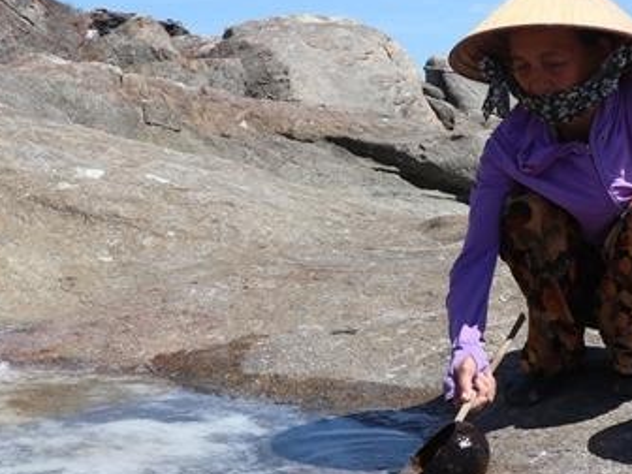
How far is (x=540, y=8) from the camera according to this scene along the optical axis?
9.81 ft

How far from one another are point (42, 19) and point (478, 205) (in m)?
12.0

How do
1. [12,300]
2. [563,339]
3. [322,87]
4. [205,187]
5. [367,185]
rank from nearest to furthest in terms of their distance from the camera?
[12,300] → [563,339] → [205,187] → [367,185] → [322,87]

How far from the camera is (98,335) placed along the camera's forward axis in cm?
277

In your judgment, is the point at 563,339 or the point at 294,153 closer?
the point at 563,339

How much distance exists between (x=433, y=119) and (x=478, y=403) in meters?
10.8

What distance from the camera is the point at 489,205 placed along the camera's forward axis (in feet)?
11.4

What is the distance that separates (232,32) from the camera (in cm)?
1515

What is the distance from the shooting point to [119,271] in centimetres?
403

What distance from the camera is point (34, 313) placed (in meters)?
1.95

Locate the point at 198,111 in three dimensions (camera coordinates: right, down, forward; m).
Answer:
(-0.84, -0.89, 8.80)

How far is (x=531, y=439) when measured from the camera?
3.26m

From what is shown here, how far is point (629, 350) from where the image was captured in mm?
3512

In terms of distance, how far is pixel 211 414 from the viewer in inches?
124

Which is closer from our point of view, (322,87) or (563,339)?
(563,339)

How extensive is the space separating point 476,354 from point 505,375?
0.76 metres

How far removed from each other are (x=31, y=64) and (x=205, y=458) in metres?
6.46

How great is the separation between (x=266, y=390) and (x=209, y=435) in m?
0.79

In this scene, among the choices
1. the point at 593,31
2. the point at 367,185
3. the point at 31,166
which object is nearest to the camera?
the point at 593,31

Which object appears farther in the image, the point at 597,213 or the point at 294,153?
the point at 294,153

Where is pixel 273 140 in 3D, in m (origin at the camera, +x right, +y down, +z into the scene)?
(-0.30, -0.69, 8.80)

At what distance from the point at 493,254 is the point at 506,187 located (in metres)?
0.24

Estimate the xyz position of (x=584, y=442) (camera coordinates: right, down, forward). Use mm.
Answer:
(701, 539, 3187)
